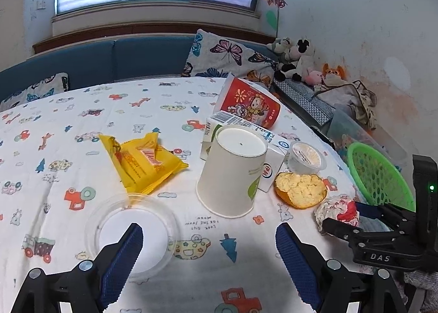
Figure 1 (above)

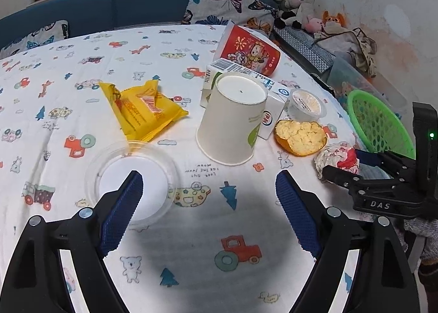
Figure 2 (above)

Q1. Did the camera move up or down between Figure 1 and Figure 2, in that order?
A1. down

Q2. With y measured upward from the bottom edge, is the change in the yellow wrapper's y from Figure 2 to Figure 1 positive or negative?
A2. negative

